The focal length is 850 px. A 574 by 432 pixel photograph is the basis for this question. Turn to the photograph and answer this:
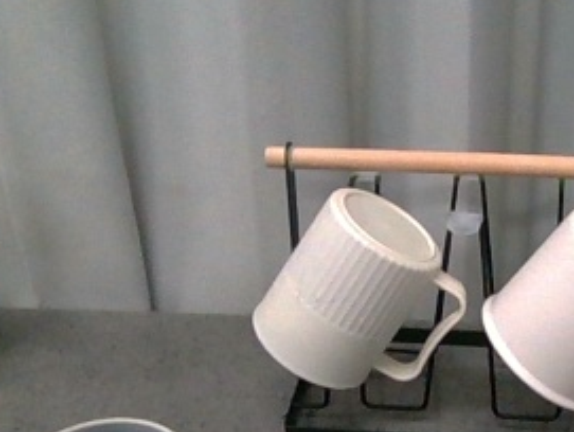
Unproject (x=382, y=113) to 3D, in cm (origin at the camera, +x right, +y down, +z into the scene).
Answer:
(7.3, -7.7, 65.0)

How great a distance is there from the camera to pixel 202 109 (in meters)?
0.656

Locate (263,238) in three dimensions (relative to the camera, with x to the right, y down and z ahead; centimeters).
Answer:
(-1.7, 1.9, 68.0)

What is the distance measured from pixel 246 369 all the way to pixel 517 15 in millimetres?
327

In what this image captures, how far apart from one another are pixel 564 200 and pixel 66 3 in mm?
367

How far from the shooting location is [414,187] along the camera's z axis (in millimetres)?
566

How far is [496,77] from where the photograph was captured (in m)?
0.619

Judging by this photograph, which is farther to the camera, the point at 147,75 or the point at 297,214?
the point at 147,75

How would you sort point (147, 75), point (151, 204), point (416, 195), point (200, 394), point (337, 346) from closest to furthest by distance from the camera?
1. point (337, 346)
2. point (416, 195)
3. point (200, 394)
4. point (147, 75)
5. point (151, 204)

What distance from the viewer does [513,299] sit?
0.472 metres

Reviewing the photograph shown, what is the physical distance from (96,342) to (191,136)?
180mm

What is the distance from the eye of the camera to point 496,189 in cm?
57.7

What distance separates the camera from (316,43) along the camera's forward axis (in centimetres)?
62.1

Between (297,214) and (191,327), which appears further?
(191,327)

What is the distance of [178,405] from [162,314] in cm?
13.4

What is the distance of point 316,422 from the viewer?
0.564 m

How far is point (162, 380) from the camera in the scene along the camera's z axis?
0.632 meters

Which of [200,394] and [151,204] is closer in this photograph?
[200,394]

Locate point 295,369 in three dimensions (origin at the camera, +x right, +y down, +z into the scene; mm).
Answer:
(5, 92, 502)

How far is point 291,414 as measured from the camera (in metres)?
0.564

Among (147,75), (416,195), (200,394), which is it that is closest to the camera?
(416,195)

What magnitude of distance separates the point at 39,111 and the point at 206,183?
129 mm

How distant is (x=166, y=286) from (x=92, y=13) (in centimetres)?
22.4
